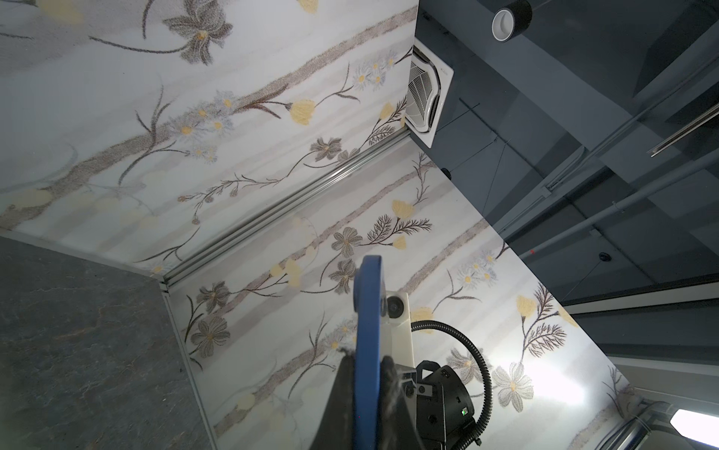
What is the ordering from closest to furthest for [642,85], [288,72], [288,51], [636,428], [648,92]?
1. [288,51]
2. [288,72]
3. [636,428]
4. [648,92]
5. [642,85]

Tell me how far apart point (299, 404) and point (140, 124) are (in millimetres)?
704

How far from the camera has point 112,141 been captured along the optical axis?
0.457 metres

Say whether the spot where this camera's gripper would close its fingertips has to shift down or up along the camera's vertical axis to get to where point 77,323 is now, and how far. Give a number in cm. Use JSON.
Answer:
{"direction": "down", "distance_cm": 11.5}

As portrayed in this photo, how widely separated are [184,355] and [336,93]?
2.522 feet

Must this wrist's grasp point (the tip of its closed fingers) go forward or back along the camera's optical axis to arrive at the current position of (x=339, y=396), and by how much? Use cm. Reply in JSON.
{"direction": "back", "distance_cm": 2.5}

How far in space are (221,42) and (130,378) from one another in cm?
60.9

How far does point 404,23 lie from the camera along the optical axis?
65.5cm

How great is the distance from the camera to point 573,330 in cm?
73.7

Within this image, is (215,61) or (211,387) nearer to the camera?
(215,61)

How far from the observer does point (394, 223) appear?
0.863m

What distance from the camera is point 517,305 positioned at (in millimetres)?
765

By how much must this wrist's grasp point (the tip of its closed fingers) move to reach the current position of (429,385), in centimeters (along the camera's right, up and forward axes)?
(6.0, -9.5, 14.6)

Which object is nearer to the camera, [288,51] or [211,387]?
[288,51]

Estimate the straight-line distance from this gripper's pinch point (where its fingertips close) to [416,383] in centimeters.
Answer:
18.4

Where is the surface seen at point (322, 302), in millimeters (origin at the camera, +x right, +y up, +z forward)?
(-138, -231, 769)

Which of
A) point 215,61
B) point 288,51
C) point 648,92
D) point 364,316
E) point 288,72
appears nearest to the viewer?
point 364,316

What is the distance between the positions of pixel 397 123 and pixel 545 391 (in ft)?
2.969

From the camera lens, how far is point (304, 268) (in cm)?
80.8

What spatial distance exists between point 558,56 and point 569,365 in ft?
6.384

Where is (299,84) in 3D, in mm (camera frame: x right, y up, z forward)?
(-164, 310, 603)

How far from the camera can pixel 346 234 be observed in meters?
0.850

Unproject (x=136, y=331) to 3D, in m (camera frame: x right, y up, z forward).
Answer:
(-0.506, -0.223, 0.548)

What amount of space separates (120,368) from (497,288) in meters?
0.926

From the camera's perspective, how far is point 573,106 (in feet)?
5.819

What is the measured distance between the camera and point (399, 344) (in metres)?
0.259

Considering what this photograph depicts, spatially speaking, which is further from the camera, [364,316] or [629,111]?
[629,111]
